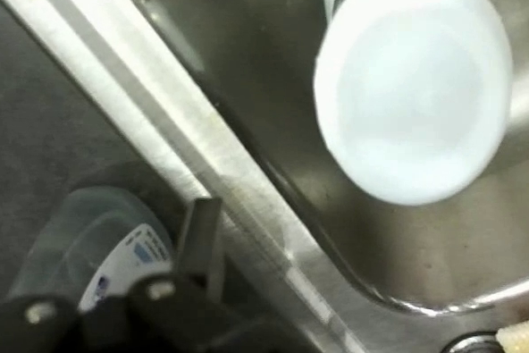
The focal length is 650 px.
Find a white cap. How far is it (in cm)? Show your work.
Pixel: (415, 64)
Opposite edges: (327, 29), (501, 137)
Span in pixels = sqrt((501 - 327)^2 + (137 - 29)^2) = 205 px
True span: about 5.3 cm
Depth = focal length * true span / span in pixels = 650 * 5.3 / 205 = 16.8 cm
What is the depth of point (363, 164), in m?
0.173
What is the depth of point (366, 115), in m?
0.166
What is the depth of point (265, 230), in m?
0.305
